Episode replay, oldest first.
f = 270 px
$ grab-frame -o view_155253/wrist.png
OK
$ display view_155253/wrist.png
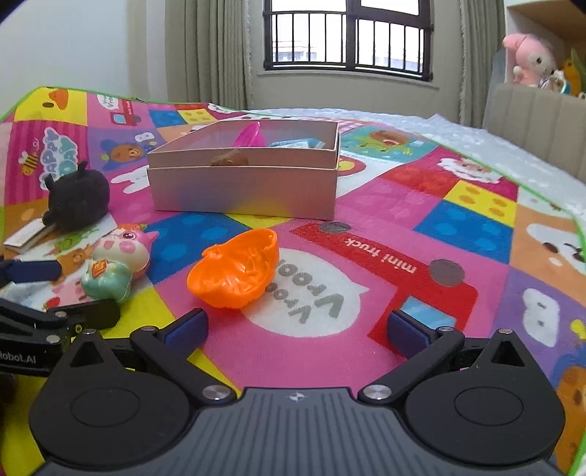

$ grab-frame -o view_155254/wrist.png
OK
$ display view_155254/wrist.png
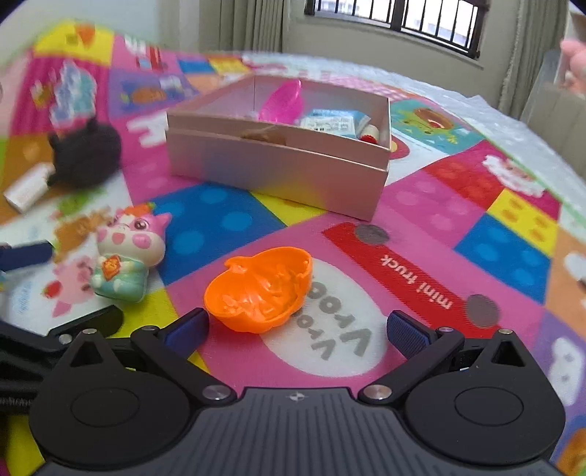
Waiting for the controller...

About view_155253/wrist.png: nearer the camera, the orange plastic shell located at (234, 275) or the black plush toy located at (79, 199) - The orange plastic shell.
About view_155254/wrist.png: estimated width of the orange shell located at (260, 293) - 0.055 meters.
